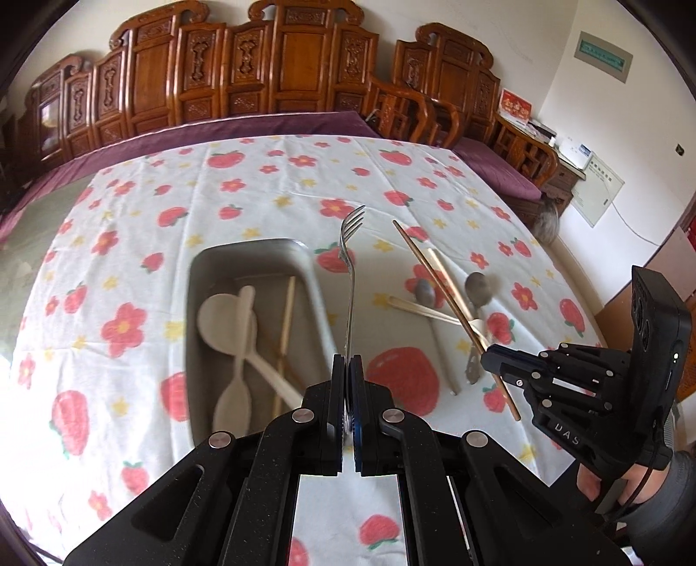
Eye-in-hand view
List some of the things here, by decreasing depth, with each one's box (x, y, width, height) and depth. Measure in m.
purple seat cushion: [0, 111, 379, 131]; 0.948 m
purple seat cushion: [453, 138, 89, 63]; 0.907 m
carved wooden armchair: [362, 74, 78, 71]; 0.825 m
metal spoon: [465, 272, 28, 112]; 0.333 m
metal spoon: [414, 279, 47, 116]; 0.314 m
gray metal tray: [185, 239, 151, 206]; 0.287 m
white plastic spoon: [198, 294, 104, 115]; 0.229 m
white plastic spoon: [198, 286, 57, 152]; 0.195 m

